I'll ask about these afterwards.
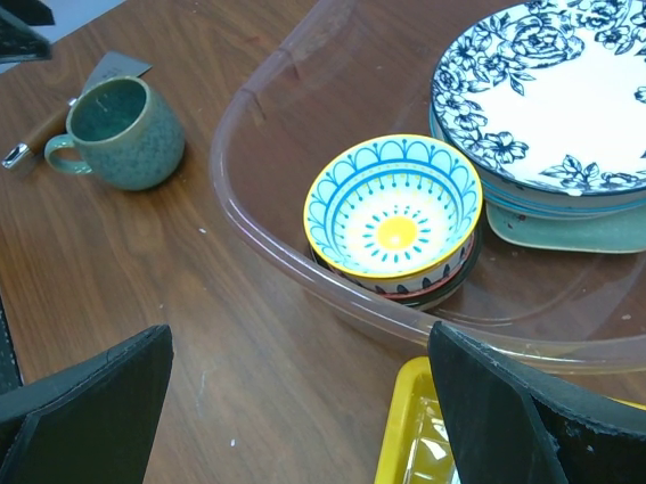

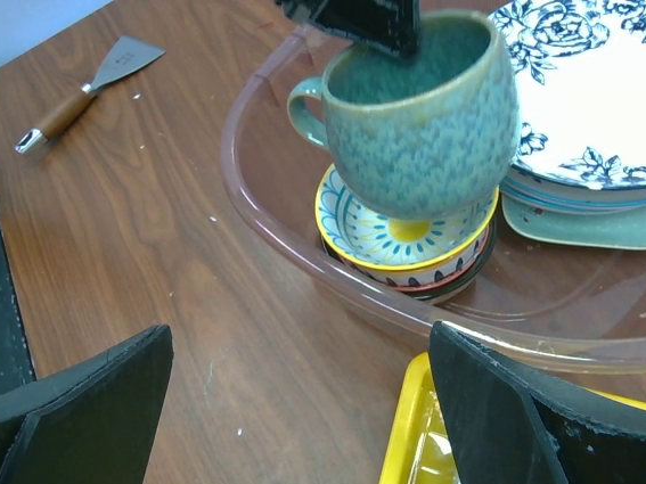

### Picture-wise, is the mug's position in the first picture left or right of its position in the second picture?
left

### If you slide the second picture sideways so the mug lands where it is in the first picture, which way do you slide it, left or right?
left

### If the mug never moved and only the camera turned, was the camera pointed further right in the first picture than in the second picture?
yes

